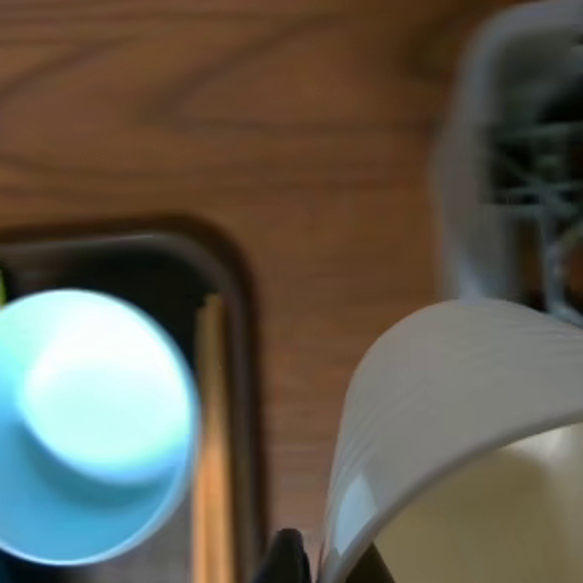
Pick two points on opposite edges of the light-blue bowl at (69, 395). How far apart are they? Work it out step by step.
Real size ≈ 12.1 cm
Edges: (68, 290), (68, 563)
Size in the image = 563 - 290 = 273 px
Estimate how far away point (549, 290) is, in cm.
29.9
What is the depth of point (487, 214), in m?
0.222
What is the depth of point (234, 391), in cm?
32.4
